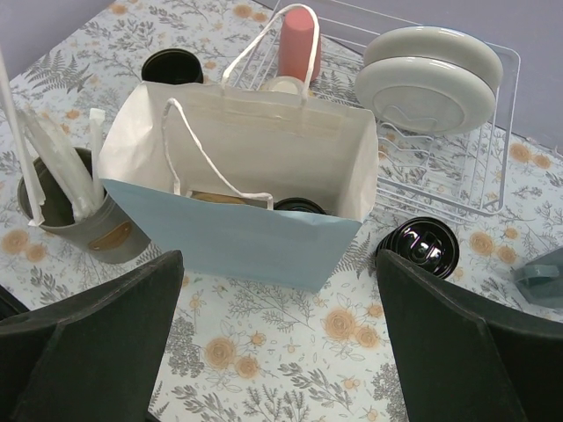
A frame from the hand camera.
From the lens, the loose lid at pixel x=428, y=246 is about 18.3 inches away.
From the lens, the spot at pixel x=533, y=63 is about 21.4 inches away.
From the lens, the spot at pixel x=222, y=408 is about 17.6 inches away.
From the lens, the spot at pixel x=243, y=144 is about 14.8 inches away.
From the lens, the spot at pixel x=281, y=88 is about 22.0 inches away.
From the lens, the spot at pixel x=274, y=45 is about 27.2 inches away.
